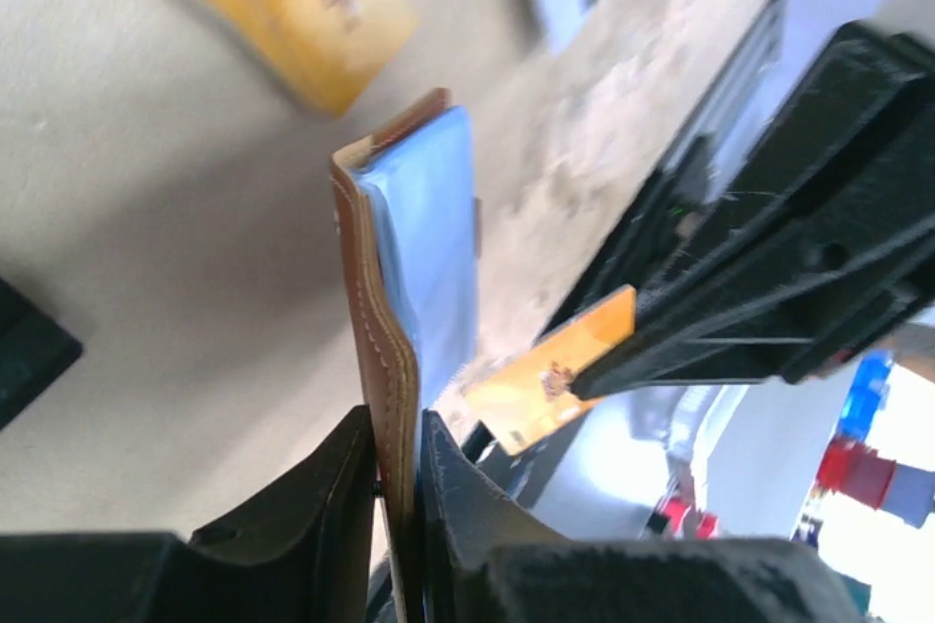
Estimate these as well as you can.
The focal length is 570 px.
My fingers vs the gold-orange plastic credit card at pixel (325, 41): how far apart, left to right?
About 2.6 cm left.
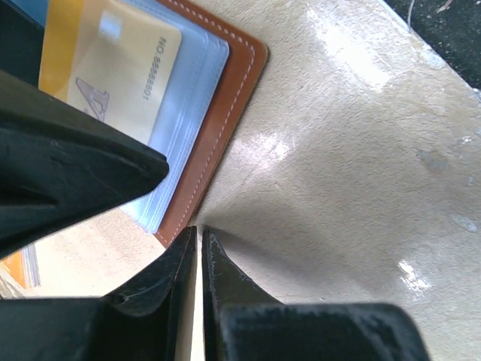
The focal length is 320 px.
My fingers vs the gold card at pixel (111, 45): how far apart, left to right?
About 3.4 cm left.
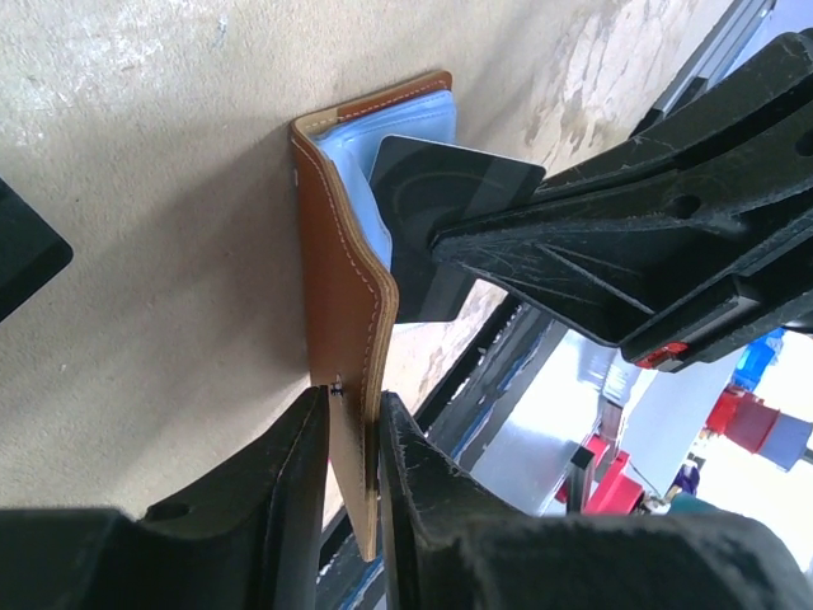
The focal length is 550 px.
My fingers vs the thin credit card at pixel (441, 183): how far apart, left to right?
About 2.8 cm right.
